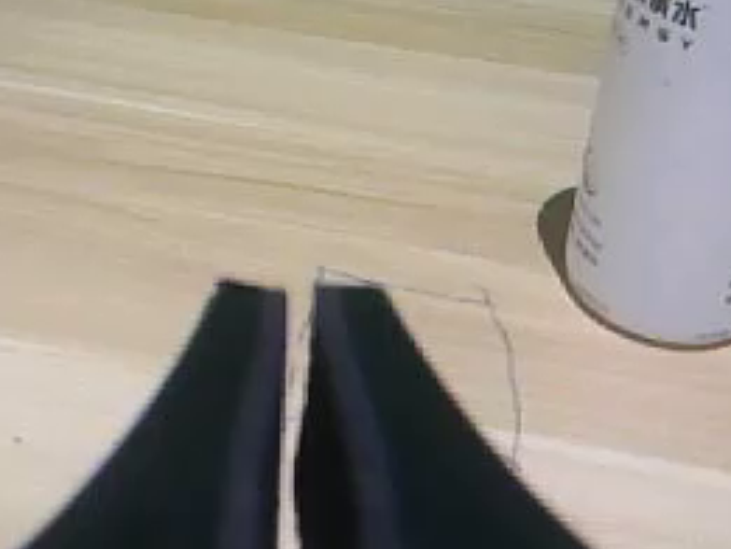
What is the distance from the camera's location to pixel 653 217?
1.410 ft

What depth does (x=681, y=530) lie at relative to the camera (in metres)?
0.40

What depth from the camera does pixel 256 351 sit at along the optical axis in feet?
0.34

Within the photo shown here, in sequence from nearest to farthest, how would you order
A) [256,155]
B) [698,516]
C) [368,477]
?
[368,477]
[698,516]
[256,155]

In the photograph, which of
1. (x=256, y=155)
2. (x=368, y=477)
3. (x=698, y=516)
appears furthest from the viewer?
(x=256, y=155)

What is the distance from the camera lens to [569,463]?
1.357 feet

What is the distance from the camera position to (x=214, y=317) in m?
0.11

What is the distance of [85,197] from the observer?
1.616 ft

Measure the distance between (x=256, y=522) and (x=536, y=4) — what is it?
1.930ft

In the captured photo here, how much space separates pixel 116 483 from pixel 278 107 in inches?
18.61

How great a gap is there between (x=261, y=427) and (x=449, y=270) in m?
0.39

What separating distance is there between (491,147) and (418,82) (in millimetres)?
53

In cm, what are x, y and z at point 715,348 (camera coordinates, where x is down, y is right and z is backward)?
(2.3, 11.2, -46.0)

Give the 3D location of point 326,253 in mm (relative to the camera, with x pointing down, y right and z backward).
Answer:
(-7, -14, -480)

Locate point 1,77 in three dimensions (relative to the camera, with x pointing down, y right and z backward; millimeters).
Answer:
(-80, -149, -553)

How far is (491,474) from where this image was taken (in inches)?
3.56

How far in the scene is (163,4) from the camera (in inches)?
24.23

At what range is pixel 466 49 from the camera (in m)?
0.60

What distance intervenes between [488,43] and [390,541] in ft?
1.79

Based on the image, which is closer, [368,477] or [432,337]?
[368,477]

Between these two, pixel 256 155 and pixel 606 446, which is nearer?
pixel 606 446

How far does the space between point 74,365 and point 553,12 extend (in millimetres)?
319

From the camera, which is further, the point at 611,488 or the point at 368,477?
the point at 611,488
